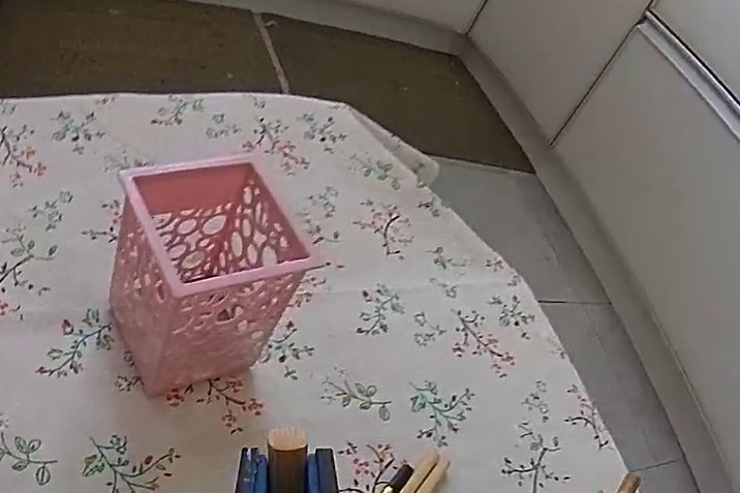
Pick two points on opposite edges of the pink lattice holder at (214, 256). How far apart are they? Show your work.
Real span: about 11.6 cm
Edge pixels: (183, 163), (236, 373)
Span in pixels = sqrt((236 - 183)^2 + (373 - 163)^2) = 217 px
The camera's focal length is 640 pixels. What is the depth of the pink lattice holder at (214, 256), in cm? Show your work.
Depth = focal length * real span / span in pixels = 640 * 11.6 / 217 = 34.2 cm
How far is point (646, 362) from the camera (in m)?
0.915
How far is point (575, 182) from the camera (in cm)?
102.7
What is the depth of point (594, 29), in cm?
94.0
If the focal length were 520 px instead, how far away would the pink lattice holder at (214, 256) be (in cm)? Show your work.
Depth = focal length * real span / span in pixels = 520 * 11.6 / 217 = 27.8 cm
